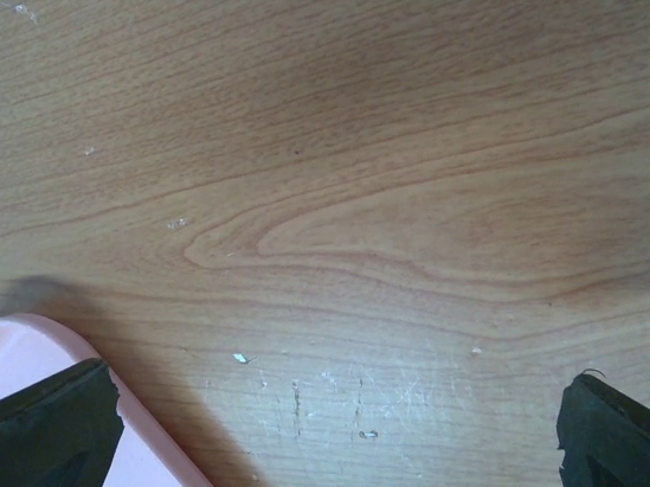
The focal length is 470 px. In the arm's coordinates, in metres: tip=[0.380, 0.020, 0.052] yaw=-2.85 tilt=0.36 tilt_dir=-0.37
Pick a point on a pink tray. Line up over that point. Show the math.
Pink tray: at (11, 352)
Going straight down, the gripper lands at: (383, 316)
Error right in the picture ≈ -0.143 m
Error up in the picture ≈ -0.032 m
Picture right, in the arm's axes = (cos(yaw), sin(yaw)) = (cos(-2.85), sin(-2.85)) = (-0.958, -0.287)
Picture up, in the arm's axes = (-sin(yaw), cos(yaw)) = (0.287, -0.958)
Move = error right × picture right + error up × picture up = -0.143 × (-0.958, -0.287) + (-0.032) × (0.287, -0.958) = (0.128, 0.072) m
New position = tip + move = (0.380, 0.020) + (0.128, 0.072) = (0.508, 0.092) m
Distance to move = √(0.128² + 0.072²) = 0.147 m
Lined up before moving (within 0.02 m)? 0.147 ≥ 0.02, so no
